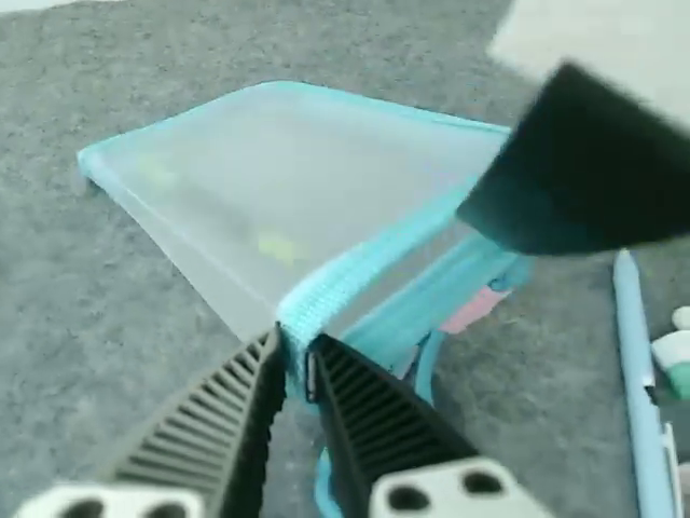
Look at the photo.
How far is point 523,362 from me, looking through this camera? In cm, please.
19.7 cm

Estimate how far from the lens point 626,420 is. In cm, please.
18.6 cm

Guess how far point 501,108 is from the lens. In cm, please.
26.5 cm

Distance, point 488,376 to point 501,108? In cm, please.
15.0 cm

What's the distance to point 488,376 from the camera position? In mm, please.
195 mm

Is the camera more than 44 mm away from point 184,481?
yes

